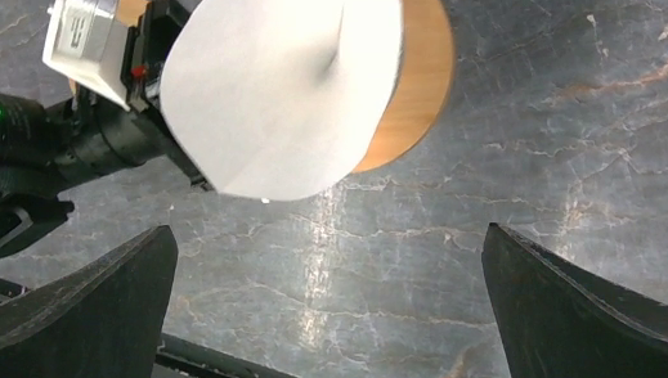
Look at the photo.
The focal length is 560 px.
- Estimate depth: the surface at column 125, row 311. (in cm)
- 11.5cm
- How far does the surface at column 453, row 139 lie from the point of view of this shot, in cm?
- 42.1cm
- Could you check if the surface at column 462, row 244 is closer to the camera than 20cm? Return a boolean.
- false
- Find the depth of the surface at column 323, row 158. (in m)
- 0.214m
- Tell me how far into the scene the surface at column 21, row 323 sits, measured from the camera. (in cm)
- 8.5cm
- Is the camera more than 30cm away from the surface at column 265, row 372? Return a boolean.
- true
